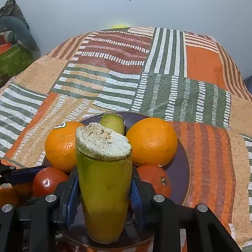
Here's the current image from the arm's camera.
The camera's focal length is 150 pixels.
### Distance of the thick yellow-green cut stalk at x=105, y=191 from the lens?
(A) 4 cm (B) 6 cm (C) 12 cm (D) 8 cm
D

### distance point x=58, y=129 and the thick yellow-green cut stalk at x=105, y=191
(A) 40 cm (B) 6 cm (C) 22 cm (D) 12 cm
D

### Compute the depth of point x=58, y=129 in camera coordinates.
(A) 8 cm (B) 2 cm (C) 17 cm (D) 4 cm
C

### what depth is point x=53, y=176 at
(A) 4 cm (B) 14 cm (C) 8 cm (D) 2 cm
B

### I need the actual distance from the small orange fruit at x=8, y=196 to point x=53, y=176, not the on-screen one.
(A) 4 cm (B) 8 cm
B

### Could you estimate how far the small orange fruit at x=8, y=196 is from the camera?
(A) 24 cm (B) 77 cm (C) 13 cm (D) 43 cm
C

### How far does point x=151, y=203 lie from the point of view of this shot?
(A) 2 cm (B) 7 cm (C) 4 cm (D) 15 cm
B

